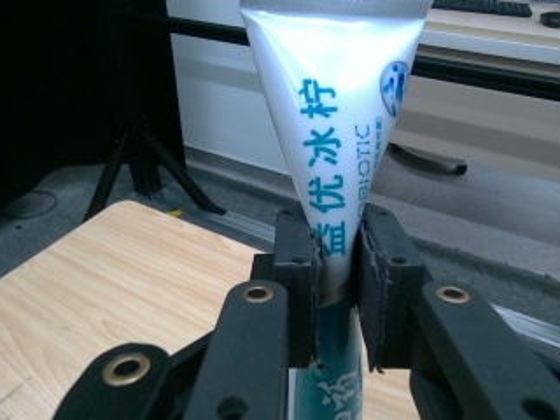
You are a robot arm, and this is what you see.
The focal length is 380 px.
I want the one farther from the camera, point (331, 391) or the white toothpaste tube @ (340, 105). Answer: point (331, 391)
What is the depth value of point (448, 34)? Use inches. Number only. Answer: 40.1
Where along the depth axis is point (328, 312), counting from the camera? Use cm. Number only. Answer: 9.3
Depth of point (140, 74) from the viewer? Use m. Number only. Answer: 1.402
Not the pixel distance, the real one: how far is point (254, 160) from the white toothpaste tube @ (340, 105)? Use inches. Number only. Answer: 64.3
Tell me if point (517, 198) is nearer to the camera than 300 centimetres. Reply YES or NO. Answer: YES.
